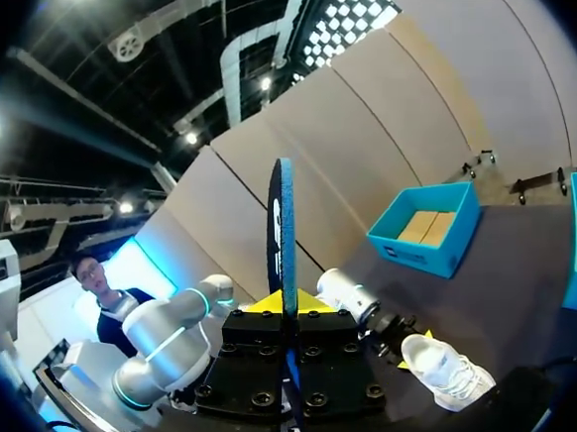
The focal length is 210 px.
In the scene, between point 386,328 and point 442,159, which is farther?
point 442,159

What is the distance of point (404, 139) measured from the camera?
1785 millimetres

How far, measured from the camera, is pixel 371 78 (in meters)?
1.611

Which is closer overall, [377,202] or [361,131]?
[361,131]

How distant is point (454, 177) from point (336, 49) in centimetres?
421.4

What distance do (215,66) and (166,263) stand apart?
5.001 m

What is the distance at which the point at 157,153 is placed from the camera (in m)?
5.178

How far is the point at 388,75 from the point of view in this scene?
1.556 m

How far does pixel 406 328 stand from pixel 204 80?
6.131m

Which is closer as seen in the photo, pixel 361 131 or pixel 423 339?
pixel 423 339

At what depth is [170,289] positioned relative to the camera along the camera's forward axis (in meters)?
1.595

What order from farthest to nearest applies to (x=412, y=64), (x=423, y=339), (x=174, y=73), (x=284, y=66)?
(x=284, y=66) → (x=174, y=73) → (x=412, y=64) → (x=423, y=339)

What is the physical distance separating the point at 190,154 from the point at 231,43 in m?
3.615

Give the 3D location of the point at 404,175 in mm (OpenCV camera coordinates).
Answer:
(1219, -419, 1920)

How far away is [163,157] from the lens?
536.2 centimetres

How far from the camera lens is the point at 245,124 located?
5.628 feet

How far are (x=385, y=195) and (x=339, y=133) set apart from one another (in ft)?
2.575

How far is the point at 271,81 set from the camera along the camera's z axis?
5.299m

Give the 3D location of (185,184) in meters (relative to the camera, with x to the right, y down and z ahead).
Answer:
(-0.923, -0.278, 1.706)

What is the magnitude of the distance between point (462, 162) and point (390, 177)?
0.979 meters

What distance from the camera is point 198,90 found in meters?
4.581

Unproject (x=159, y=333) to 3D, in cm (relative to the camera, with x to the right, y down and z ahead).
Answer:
(-24.0, 21.8, 28.7)

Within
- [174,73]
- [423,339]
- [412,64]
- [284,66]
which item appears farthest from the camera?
[284,66]
